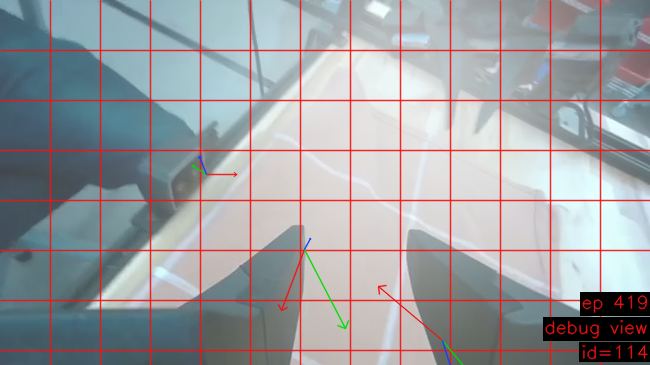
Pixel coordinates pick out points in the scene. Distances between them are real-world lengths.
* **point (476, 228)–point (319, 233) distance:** 7 inches
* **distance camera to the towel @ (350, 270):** 12 inches
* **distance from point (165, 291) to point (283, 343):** 8 inches
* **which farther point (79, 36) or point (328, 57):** Point (79, 36)
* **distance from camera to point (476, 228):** 15 inches
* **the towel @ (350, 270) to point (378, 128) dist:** 8 inches
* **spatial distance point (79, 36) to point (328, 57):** 65 inches
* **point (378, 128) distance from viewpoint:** 17 inches
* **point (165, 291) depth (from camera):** 10 inches
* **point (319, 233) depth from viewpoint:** 12 inches
